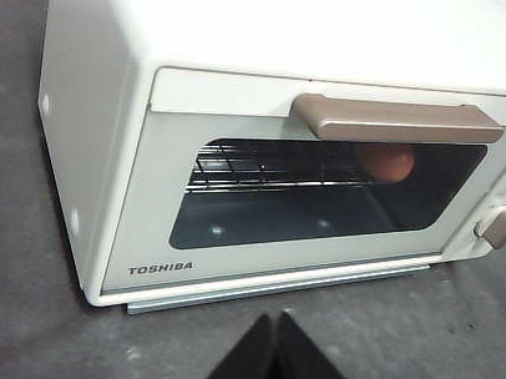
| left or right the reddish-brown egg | right |
